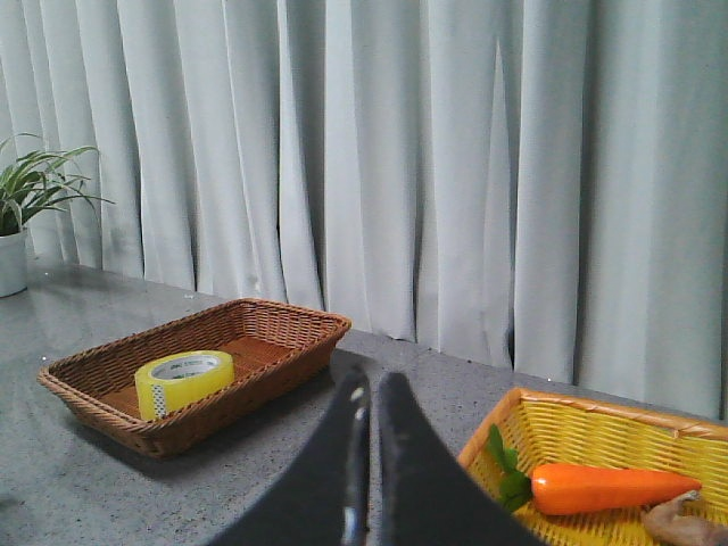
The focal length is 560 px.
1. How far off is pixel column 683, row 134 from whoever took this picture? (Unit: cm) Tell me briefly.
Around 59.1 cm.
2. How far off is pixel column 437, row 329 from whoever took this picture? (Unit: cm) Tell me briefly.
Around 83.4 cm.
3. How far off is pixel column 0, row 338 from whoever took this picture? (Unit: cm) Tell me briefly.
Around 94.8 cm.
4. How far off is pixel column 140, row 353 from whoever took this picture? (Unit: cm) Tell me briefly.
Around 75.9 cm.
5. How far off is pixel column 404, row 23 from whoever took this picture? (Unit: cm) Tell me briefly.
Around 76.4 cm.
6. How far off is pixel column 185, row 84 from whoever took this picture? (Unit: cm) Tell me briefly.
Around 102.8 cm.
